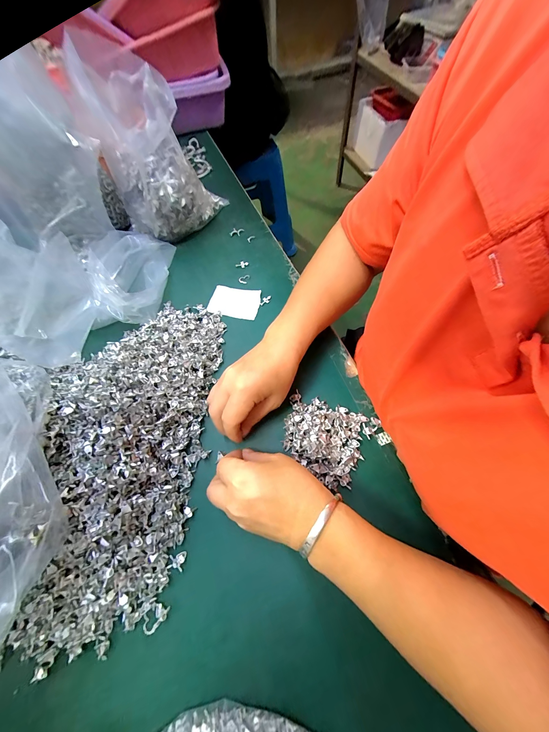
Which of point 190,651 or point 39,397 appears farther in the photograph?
point 39,397

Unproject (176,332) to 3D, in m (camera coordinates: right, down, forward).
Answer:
(-0.131, -0.044, 0.337)

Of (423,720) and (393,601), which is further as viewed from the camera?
(423,720)

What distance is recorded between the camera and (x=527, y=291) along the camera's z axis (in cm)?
12.2

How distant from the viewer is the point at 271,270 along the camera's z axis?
0.41m

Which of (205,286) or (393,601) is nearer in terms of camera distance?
(393,601)

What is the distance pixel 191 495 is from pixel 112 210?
47.7 centimetres

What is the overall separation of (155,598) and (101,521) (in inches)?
3.64

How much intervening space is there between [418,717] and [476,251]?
350mm

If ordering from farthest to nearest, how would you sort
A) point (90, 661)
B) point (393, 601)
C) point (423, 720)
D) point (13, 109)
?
point (13, 109)
point (90, 661)
point (423, 720)
point (393, 601)

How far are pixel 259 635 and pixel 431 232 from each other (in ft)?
1.17

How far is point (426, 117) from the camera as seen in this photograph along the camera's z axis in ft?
0.57

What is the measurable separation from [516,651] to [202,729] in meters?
0.23

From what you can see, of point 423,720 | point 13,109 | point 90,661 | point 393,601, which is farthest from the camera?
point 13,109

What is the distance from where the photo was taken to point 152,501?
245mm

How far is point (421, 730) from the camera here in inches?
7.84

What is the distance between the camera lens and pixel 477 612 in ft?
0.53

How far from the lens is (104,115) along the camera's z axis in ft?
1.13

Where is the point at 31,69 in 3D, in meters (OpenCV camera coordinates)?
(-0.266, -0.324, 0.276)

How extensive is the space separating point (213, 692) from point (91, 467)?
0.702 ft

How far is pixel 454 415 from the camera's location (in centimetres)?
16.7

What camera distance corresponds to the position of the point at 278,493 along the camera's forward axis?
20.6cm

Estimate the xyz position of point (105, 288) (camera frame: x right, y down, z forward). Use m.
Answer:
(-0.219, -0.100, 0.327)
